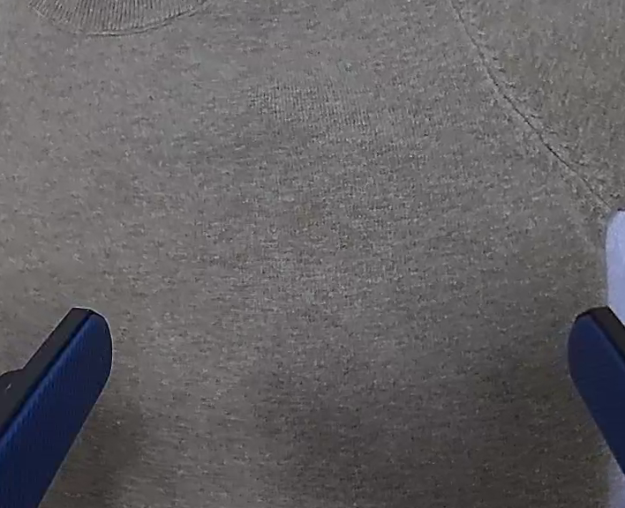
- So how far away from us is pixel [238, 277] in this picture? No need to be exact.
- 22 cm
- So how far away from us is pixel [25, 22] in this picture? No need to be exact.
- 24 cm
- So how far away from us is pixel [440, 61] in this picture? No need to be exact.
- 21 cm
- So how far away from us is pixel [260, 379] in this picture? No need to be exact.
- 21 cm
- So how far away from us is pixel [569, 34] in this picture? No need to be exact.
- 19 cm
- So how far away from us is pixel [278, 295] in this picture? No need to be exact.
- 21 cm
